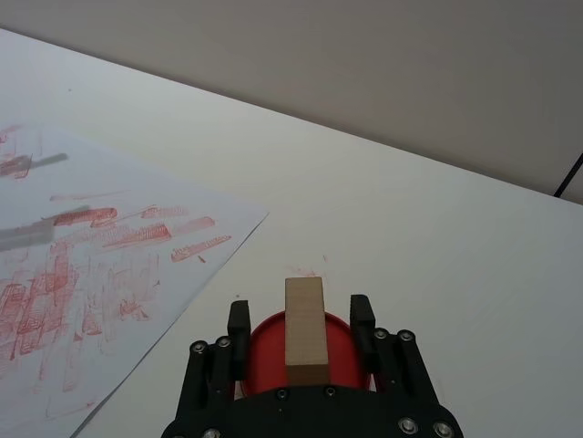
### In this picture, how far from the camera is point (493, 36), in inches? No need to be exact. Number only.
10

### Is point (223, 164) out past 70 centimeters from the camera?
no

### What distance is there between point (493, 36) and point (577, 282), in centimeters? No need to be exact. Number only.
18

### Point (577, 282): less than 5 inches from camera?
no

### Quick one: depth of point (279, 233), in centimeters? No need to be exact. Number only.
27

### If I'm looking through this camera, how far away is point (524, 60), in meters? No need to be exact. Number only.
0.26

